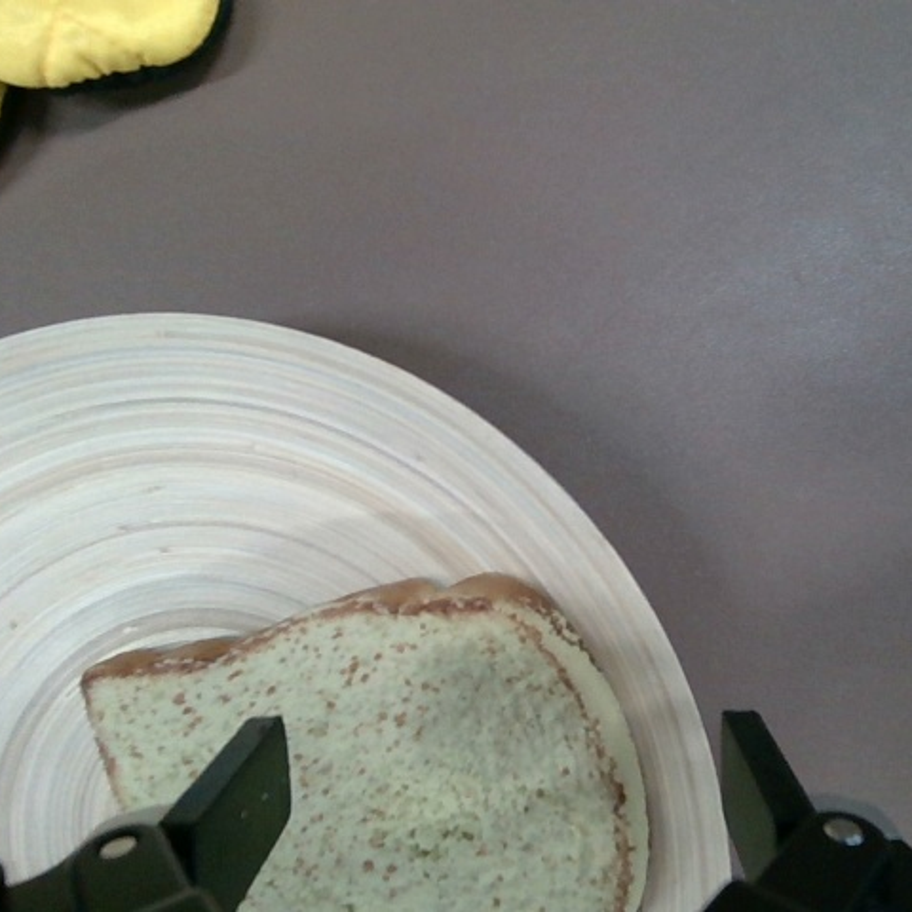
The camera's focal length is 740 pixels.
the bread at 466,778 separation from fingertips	3 centimetres
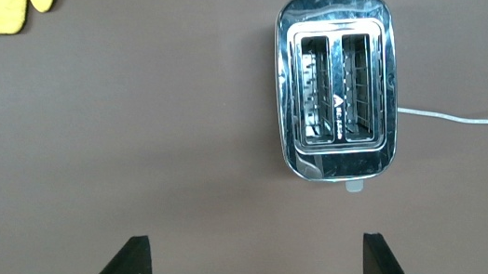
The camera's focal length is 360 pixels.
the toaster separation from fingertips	33 centimetres
